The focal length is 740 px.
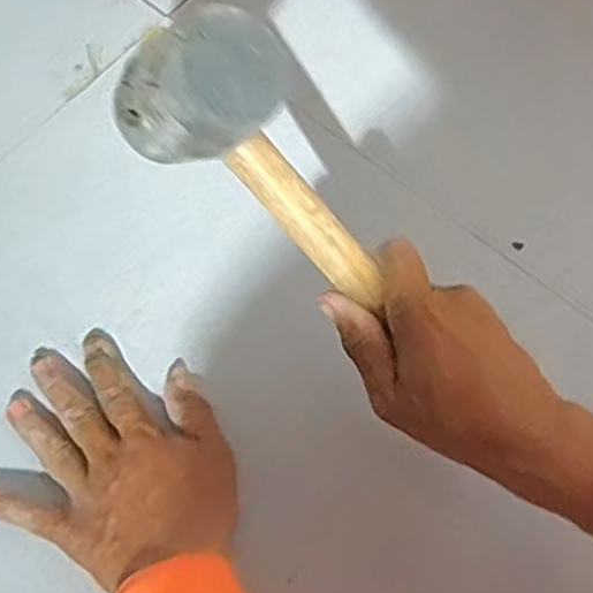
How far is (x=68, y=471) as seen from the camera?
1.627 feet

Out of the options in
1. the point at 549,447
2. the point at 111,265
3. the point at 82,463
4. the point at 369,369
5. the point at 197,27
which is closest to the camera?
the point at 197,27

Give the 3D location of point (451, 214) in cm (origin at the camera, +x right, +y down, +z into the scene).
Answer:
(12.0, -6.3, 55.2)

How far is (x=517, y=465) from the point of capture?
35.7 cm

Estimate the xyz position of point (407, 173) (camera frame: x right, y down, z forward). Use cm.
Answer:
(8.7, -9.6, 56.2)

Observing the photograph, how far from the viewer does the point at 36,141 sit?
0.60 meters

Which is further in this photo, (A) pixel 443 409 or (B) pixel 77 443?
(B) pixel 77 443

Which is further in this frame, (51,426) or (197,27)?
(51,426)

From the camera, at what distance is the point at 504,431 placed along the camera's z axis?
357mm

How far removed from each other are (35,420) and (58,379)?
3.0cm

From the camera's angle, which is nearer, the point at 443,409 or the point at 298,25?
the point at 443,409

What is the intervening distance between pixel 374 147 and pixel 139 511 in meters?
0.31

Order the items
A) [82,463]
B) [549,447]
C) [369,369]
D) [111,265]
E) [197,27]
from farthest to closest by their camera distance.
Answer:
1. [111,265]
2. [82,463]
3. [369,369]
4. [549,447]
5. [197,27]

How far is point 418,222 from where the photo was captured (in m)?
0.55

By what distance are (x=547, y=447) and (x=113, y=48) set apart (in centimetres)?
46.7

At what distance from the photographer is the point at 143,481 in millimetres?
466

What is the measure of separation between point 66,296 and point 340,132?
23.8 cm

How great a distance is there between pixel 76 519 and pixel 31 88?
0.34m

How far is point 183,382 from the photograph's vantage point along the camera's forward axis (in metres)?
0.51

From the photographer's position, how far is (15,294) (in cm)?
56.4

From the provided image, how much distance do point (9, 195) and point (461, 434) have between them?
401mm

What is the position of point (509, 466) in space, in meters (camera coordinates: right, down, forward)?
(0.105, 0.083, 0.360)

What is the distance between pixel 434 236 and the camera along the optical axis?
1.789 feet
